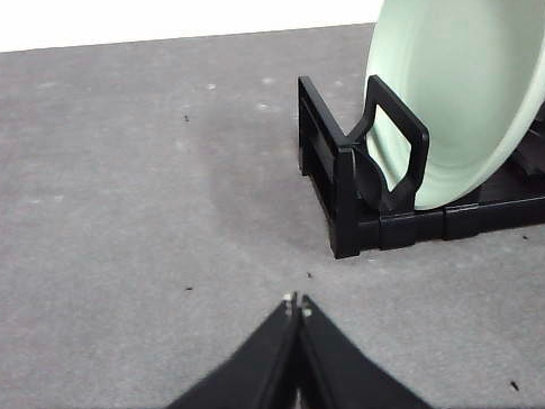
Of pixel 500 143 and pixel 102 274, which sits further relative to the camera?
pixel 102 274

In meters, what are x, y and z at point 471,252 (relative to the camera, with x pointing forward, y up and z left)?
(0.318, -0.030, -0.126)

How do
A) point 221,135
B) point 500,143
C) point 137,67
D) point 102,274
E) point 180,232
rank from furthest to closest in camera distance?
point 137,67 > point 221,135 > point 180,232 > point 102,274 > point 500,143

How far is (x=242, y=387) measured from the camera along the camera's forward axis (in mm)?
85

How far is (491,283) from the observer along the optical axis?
0.962 feet

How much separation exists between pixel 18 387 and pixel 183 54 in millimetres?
499

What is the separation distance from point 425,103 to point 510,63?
8.7cm

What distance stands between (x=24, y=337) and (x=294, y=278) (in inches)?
5.94

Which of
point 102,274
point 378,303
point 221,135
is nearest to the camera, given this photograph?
point 378,303

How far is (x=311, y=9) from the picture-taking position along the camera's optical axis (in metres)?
0.745

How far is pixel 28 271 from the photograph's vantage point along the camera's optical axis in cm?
32.5

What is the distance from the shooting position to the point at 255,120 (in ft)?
1.631

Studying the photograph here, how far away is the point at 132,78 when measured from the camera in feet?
1.975

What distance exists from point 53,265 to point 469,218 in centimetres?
26.5

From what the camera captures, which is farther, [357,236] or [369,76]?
[369,76]

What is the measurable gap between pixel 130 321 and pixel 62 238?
0.326ft

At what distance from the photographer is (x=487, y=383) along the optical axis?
0.784ft

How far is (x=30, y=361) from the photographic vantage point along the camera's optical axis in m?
0.267

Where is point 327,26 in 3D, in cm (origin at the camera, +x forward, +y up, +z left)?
(75.3, 26.3, -8.1)

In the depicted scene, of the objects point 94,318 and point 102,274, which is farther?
point 102,274

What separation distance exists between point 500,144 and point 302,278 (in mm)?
134

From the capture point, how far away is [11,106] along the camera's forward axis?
54.3cm

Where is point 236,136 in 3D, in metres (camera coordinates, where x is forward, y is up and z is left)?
(0.470, 0.062, 0.033)
